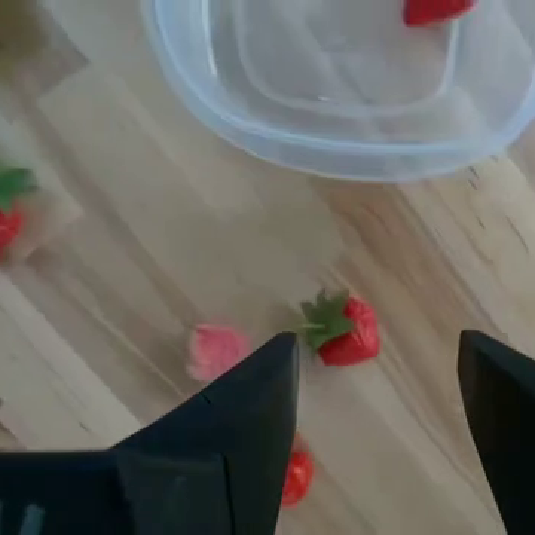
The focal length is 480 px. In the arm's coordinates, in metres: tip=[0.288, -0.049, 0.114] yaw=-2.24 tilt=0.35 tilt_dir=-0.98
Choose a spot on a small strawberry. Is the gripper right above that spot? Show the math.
Small strawberry: at (342, 327)
Going straight down, the gripper lands at: (335, 306)
Offset right in the image ≈ 0.003 m
Offset up in the image ≈ -0.008 m
Image right, in the arm's axes = (cos(yaw), sin(yaw)) = (cos(-2.24), sin(-2.24)) = (-0.620, -0.784)
Image up, in the arm's axes = (-sin(yaw), cos(yaw)) = (0.784, -0.620)
Move = offset right × image right + offset up × image up = 0.003 × (-0.620, -0.784) + (-0.008) × (0.784, -0.620) = (-0.008, 0.003) m
New position = tip + move = (0.288, -0.049) + (-0.008, 0.003) = (0.280, -0.046) m
Length of the move = √((-0.008)² + 0.003²) = 0.009 m
Lined up (within 0.02 m)? 0.009 < 0.02, so yes
